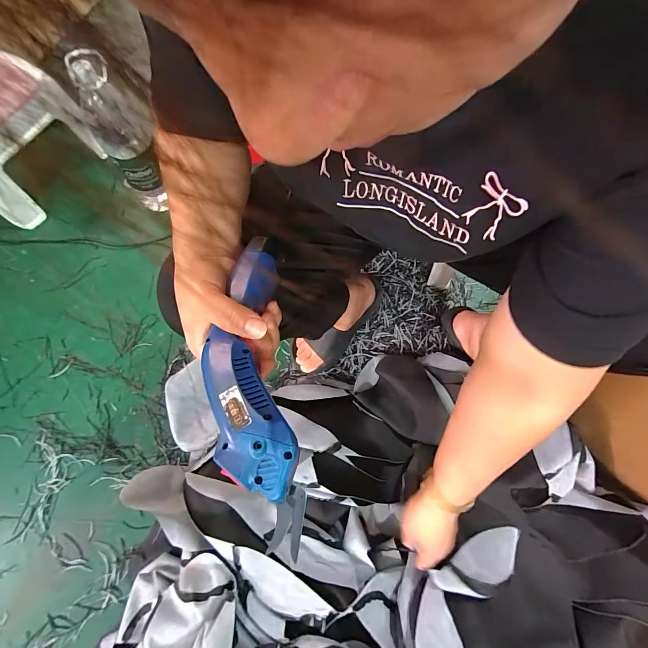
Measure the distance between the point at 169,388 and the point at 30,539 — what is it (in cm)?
35.7

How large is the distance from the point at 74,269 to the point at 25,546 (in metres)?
0.560

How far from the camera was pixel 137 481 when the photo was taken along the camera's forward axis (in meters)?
0.595

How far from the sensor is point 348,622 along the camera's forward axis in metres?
0.467

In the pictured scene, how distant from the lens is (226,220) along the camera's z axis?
1.080ft

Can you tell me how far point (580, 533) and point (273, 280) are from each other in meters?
0.620

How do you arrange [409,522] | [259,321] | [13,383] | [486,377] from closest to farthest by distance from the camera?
[259,321]
[486,377]
[409,522]
[13,383]

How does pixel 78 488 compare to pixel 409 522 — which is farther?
pixel 78 488

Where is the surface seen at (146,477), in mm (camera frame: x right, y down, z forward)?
(-328, 284, 612)

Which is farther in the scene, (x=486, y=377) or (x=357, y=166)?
(x=486, y=377)

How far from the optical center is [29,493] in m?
0.627

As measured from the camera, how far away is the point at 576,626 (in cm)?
44.4

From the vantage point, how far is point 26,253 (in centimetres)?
78.7

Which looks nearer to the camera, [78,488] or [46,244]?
[78,488]

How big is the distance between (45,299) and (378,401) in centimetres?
76.7

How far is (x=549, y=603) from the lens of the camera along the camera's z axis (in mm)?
458

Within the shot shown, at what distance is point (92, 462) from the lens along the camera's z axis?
650 mm

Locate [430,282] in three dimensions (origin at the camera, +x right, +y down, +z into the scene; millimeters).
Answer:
(247, -96, 766)

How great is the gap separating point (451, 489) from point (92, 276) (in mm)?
847

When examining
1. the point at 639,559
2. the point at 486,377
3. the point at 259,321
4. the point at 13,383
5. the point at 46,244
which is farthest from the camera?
the point at 46,244

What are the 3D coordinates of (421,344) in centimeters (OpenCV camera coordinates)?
(21.0, 4.4, 71.2)

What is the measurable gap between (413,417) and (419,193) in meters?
0.458

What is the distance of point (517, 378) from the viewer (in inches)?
11.12
